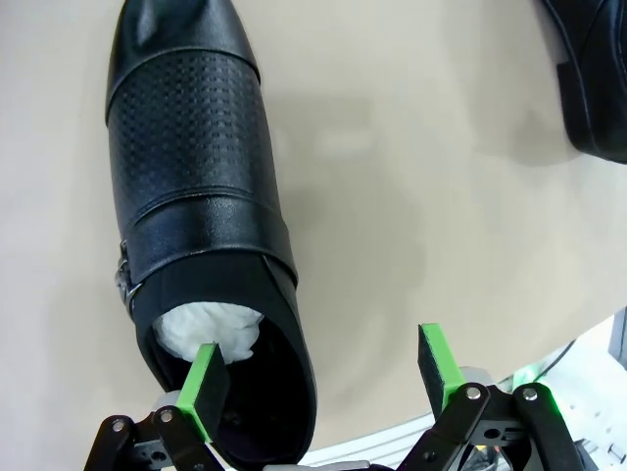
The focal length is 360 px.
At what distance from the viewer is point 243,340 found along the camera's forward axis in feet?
0.53

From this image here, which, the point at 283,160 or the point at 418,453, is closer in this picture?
the point at 418,453

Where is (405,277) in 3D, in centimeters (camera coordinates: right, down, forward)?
(6.0, 2.4, 23.1)

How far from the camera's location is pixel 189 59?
13.8 centimetres

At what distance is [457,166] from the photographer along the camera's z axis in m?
0.22

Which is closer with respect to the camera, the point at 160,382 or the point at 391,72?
the point at 160,382

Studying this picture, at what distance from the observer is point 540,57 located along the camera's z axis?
0.20m

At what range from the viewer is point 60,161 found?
178mm

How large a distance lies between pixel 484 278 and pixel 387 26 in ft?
0.61

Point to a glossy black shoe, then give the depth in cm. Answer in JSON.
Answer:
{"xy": [191, 196], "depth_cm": 12.7}

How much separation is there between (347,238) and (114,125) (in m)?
0.15

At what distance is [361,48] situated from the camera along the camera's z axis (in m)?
0.19

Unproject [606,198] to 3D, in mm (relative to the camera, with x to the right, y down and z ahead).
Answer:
(267, -40, 246)

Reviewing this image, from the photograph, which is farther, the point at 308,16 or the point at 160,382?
the point at 308,16

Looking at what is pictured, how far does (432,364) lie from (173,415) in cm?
8.7

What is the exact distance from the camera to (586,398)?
36.4cm

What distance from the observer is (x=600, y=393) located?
351 mm

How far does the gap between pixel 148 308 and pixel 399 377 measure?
201 mm
